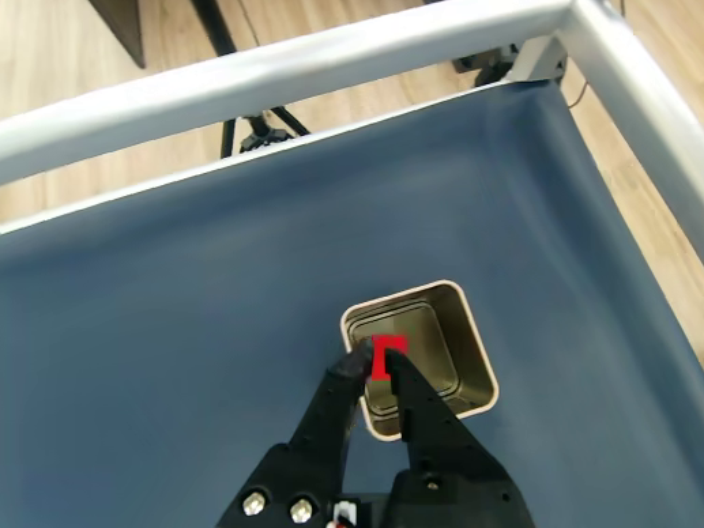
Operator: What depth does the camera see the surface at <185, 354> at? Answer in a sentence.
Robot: From the lens, the surface at <185, 354> is about 25.2 cm away.
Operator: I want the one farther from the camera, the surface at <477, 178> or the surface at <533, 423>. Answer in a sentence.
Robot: Comparing the surface at <477, 178> with the surface at <533, 423>, the object at greater depth is the surface at <477, 178>.
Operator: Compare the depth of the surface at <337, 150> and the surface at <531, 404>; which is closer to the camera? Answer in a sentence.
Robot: Of the surface at <337, 150> and the surface at <531, 404>, the one in front from the camera's view is the surface at <531, 404>.
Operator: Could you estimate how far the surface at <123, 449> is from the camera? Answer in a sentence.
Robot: The camera is separated from the surface at <123, 449> by 23.6 cm.
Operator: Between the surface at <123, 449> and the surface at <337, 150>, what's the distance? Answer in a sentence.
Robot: The vector from the surface at <123, 449> to the surface at <337, 150> has a length of 27.5 cm.
